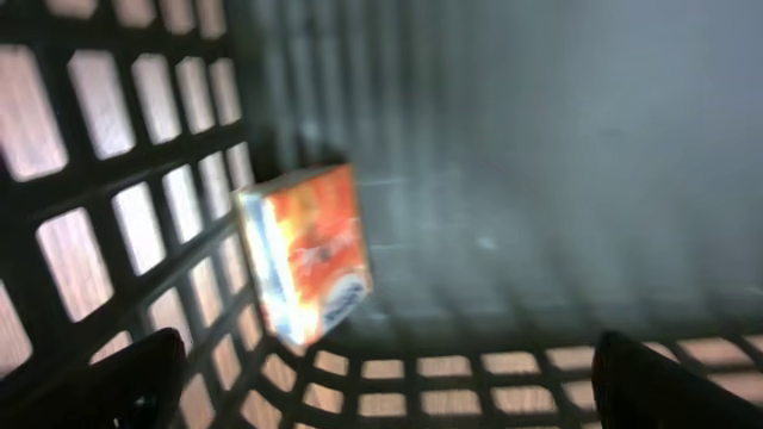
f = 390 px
Does the basket at (x=515, y=269) lie left or right of the jaws? right
How far ahead along the tool axis is the basket at (x=515, y=269) from the TCP? about 11.0 cm
